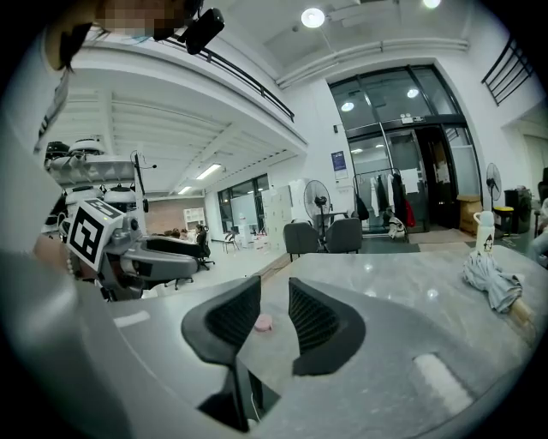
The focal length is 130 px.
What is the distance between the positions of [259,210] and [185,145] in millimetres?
2968

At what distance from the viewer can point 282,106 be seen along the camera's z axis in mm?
2709

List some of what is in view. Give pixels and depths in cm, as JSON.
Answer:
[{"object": "tape measure", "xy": [265, 322], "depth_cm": 27.6}]

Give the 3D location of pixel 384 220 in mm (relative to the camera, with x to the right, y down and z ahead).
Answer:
(2850, 181, 2752)

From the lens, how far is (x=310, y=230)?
1435 millimetres

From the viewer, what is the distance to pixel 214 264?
3.25m

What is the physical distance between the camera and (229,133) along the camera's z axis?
1978 mm

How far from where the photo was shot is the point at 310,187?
252.9 cm

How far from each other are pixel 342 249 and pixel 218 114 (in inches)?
89.81

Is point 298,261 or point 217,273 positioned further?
point 217,273

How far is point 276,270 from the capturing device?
2.30m

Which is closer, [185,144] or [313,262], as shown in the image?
[313,262]

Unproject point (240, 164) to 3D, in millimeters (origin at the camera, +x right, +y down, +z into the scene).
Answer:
(-1066, -1553, 3819)

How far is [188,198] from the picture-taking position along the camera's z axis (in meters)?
4.63

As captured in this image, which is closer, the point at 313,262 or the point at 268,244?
the point at 313,262

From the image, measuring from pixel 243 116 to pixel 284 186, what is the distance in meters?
1.92

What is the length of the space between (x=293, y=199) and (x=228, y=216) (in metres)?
2.74

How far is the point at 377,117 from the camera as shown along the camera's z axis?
218.6 cm
